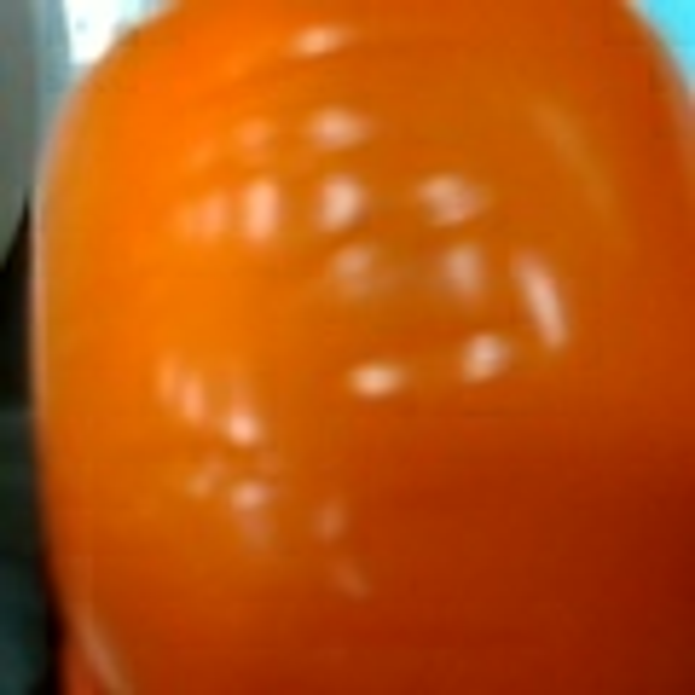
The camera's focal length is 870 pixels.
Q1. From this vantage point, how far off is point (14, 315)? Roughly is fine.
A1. 254mm

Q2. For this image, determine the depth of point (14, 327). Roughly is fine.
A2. 254mm

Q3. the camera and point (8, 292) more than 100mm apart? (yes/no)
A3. yes

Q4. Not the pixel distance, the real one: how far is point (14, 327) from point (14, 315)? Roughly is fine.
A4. 3mm

